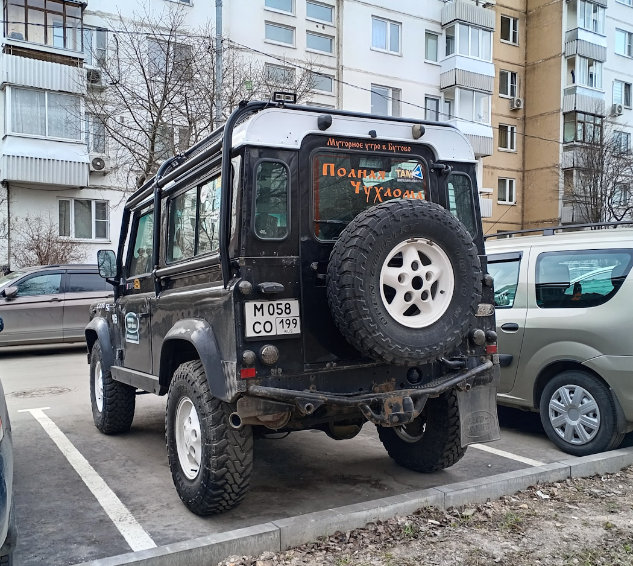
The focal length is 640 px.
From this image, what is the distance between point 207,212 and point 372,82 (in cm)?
2661

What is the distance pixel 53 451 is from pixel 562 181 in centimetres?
3208

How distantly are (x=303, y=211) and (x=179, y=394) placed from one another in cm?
147

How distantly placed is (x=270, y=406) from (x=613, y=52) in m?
39.5

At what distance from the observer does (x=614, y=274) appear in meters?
5.38

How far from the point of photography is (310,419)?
4.16m

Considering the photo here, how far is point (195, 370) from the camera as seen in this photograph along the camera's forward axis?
4.12 meters

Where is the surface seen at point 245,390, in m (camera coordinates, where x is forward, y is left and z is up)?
(3.65, 0.41, -0.61)

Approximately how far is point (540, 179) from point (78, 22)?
23834mm

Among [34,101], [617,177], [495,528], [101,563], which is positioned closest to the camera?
[101,563]

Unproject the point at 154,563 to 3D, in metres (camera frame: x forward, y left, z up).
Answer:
(3.27, 0.83, -1.43)

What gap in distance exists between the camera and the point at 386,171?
171 inches

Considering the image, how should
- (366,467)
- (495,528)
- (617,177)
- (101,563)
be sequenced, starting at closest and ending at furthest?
1. (101,563)
2. (495,528)
3. (366,467)
4. (617,177)

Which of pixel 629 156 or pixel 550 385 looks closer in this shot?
pixel 550 385

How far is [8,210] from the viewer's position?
21.6 metres

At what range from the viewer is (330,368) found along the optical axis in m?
3.96

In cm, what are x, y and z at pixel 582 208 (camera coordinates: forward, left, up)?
(3197, -1327, 371)

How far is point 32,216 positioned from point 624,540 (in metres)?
22.0

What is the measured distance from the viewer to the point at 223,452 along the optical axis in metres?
3.85

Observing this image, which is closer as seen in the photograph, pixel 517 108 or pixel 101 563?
pixel 101 563

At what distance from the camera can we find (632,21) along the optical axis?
37219 mm

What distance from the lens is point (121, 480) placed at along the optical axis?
16.4ft

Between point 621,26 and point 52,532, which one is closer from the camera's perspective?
point 52,532
